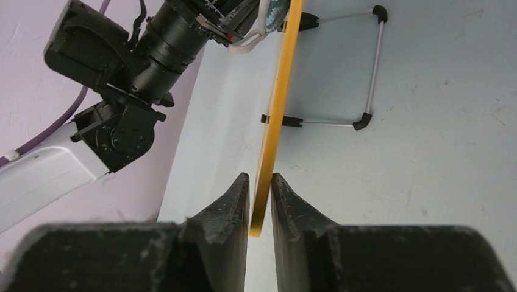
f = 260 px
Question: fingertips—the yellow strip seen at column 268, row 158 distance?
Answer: about 2.2 cm

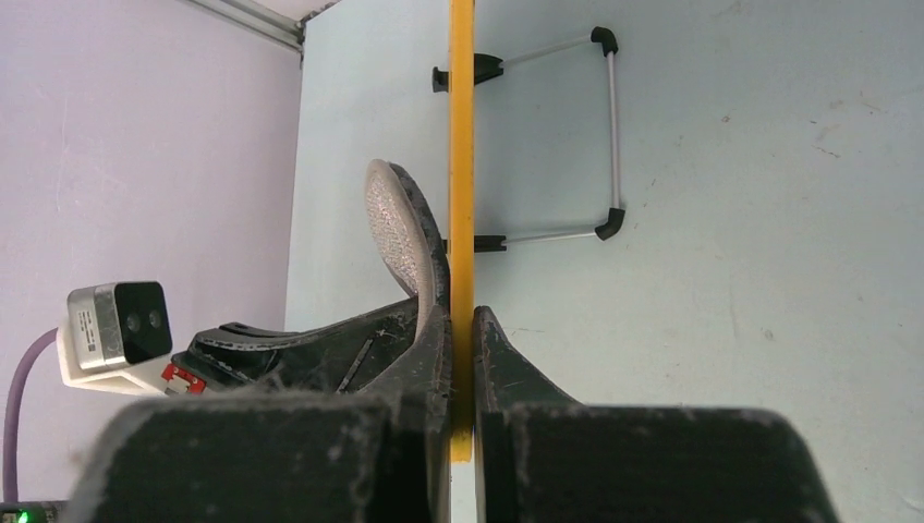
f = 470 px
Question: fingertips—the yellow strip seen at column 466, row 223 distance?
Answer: about 3.5 cm

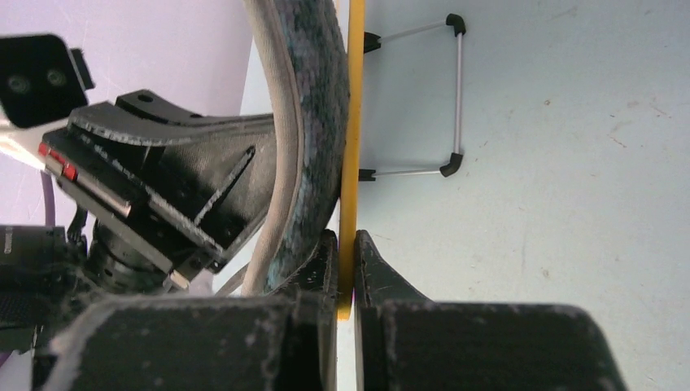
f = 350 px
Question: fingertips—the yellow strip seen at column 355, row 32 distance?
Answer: about 8.0 cm

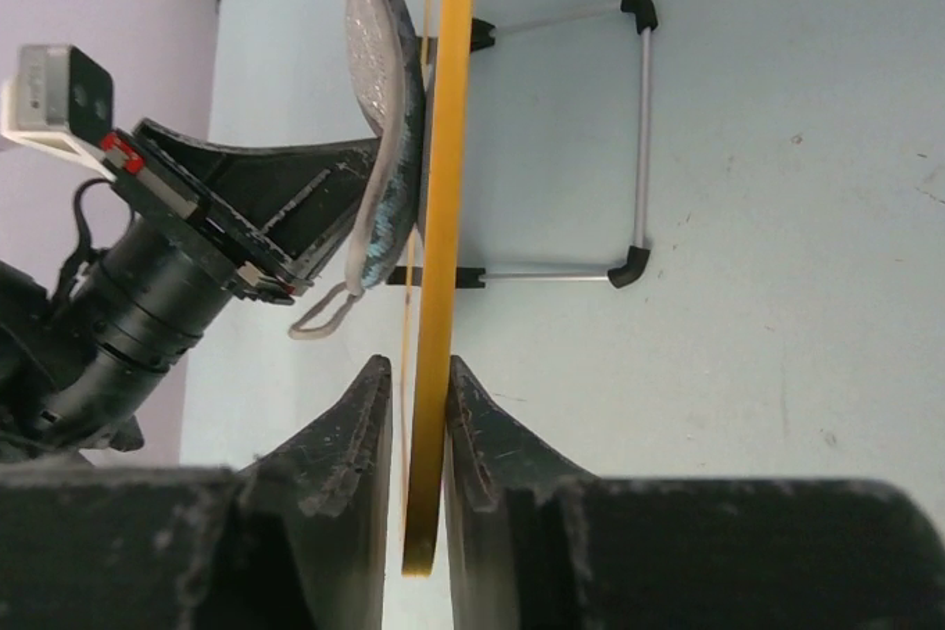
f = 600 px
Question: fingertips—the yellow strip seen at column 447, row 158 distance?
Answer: about 5.3 cm

